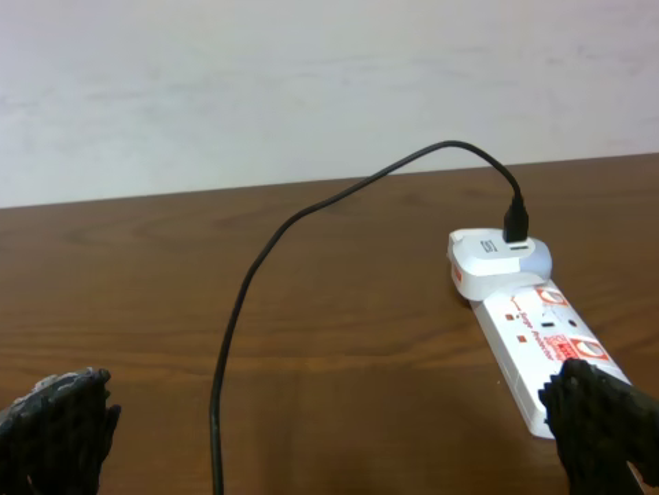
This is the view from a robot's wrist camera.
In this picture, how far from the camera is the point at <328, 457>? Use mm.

266 mm

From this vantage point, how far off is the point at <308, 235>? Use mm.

491 mm

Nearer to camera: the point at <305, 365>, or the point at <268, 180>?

the point at <305, 365>

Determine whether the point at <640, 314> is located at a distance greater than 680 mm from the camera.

no

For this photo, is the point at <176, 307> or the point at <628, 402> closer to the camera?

the point at <628, 402>

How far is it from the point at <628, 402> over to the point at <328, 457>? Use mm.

222 mm

